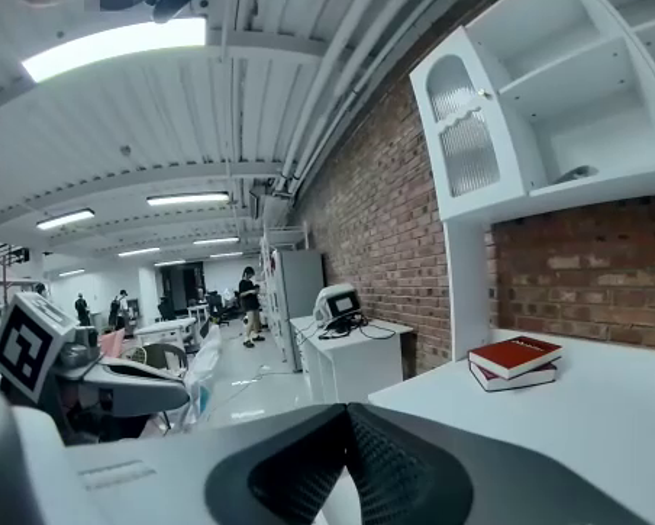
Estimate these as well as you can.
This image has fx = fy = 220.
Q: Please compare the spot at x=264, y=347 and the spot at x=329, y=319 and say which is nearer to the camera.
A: The spot at x=329, y=319.
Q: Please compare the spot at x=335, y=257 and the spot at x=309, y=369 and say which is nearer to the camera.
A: The spot at x=309, y=369.
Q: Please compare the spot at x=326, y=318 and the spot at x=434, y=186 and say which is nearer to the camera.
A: The spot at x=434, y=186.
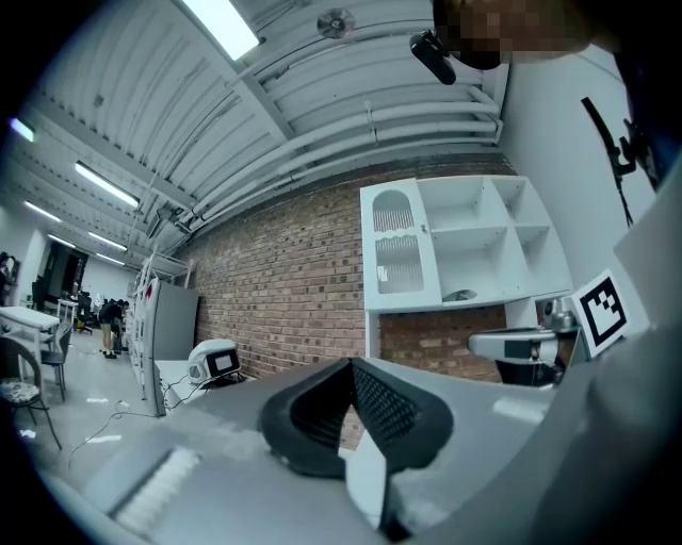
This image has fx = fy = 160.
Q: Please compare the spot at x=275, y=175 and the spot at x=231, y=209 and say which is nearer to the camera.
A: The spot at x=275, y=175.
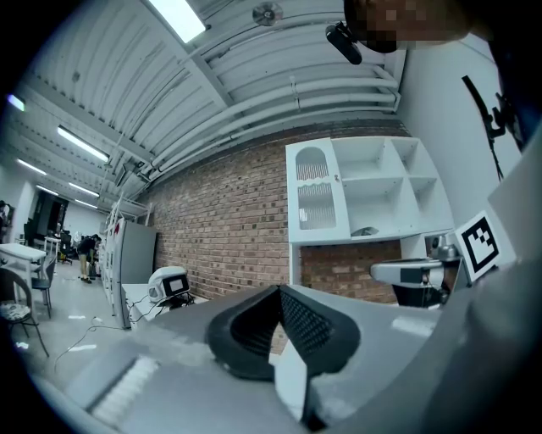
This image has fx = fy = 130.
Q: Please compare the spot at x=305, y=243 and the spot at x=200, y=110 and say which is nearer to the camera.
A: The spot at x=305, y=243.
